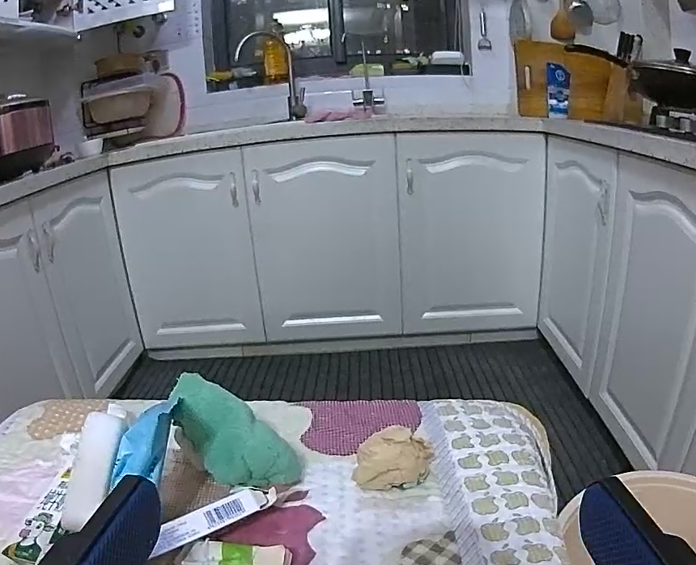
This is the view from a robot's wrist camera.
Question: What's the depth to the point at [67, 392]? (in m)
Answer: Roughly 1.158 m.

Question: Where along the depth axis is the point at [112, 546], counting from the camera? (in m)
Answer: Looks like 0.079 m.

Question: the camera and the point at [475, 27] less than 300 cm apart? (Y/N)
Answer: Y

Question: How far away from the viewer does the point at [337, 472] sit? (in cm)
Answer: 39.3 cm from the camera.

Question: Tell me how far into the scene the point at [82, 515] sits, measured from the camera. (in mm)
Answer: Roughly 271 mm.

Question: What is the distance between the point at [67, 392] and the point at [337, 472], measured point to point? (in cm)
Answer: Around 107.2 cm.

